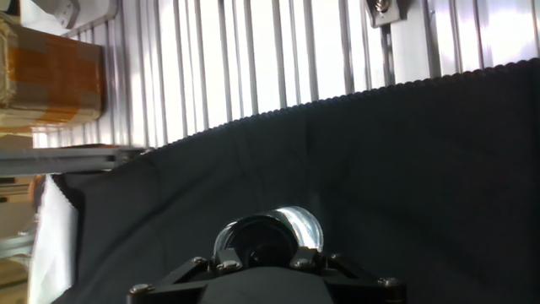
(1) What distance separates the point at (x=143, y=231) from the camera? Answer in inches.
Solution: About 21.8 inches.
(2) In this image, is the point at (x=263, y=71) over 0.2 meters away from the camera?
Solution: yep
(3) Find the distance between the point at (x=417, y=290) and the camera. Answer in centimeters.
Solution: Depth: 34.5 centimeters.
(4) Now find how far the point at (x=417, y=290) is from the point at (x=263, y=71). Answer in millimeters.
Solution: 276 millimeters or so.
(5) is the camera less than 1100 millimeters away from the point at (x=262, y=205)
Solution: yep
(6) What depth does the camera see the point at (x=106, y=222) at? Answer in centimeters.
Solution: The point at (x=106, y=222) sits about 60.1 centimeters away.
